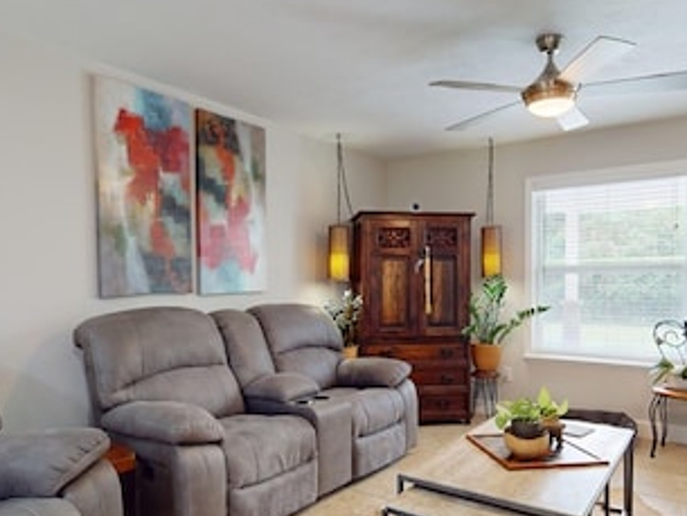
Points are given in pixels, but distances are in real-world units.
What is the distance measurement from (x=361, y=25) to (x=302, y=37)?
1.03ft

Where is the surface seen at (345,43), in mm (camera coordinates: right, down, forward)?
(17, -1073, 2796)

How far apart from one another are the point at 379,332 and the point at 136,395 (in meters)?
2.19

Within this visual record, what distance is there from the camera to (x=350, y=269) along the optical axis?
4746 millimetres

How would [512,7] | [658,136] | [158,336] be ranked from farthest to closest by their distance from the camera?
[658,136], [158,336], [512,7]

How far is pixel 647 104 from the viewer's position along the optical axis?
3.74m

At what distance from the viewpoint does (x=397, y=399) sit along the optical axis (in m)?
3.55

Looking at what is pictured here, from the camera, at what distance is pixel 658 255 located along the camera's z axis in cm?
416

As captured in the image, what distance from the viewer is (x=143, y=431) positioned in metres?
2.44

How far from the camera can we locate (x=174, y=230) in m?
3.46

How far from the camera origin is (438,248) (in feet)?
15.0

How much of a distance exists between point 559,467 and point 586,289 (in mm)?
2807

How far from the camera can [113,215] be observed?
312cm

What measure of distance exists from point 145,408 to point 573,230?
12.0ft

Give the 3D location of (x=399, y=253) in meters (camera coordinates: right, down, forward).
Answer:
(0.48, -0.03, 4.54)

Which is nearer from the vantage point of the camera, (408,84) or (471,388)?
(408,84)

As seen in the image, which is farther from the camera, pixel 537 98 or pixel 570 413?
pixel 570 413

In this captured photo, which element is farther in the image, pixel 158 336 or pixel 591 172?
pixel 591 172

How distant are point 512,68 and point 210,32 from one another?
165cm

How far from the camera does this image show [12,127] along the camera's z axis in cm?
274

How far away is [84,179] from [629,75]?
3.16m

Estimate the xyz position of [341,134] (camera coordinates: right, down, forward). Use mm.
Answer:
(-10, -1022, 4585)

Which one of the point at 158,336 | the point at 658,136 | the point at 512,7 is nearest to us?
the point at 512,7
